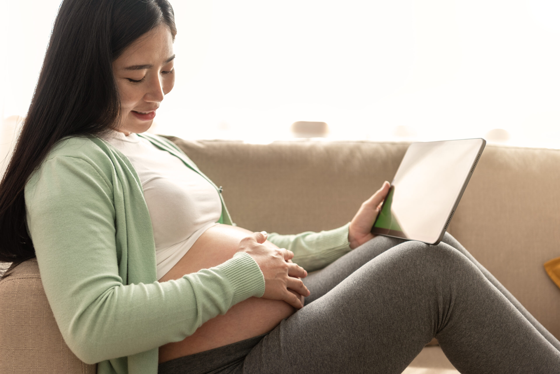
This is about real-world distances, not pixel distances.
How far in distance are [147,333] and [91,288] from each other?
10 centimetres

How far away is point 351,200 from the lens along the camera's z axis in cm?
128

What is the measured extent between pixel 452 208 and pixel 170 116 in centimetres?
116

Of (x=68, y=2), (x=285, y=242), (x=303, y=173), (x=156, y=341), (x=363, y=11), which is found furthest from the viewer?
(x=363, y=11)

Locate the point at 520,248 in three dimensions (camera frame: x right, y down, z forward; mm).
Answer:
(790, 202, 1239)

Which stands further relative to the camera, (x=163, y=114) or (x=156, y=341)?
(x=163, y=114)

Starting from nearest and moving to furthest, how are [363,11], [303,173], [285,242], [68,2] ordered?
1. [68,2]
2. [285,242]
3. [303,173]
4. [363,11]

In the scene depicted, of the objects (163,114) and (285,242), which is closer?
(285,242)

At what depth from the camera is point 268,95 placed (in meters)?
1.54

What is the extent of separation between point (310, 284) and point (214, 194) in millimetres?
333

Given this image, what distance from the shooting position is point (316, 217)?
4.15 feet

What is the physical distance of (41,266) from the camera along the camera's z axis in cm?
57

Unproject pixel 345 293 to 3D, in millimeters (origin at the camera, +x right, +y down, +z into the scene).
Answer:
(116, 189, 670)

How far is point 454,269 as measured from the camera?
0.66m

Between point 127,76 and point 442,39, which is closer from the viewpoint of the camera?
point 127,76

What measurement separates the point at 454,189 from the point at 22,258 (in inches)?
32.6

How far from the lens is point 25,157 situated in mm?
654

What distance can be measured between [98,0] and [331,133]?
41.5 inches

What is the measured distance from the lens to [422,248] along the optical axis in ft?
2.23

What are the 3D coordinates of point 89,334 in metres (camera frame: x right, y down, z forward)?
(-0.27, 0.21, 0.54)

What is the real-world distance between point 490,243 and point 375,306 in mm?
814

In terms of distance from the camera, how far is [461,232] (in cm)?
127

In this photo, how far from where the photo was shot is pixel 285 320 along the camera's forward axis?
2.36 ft
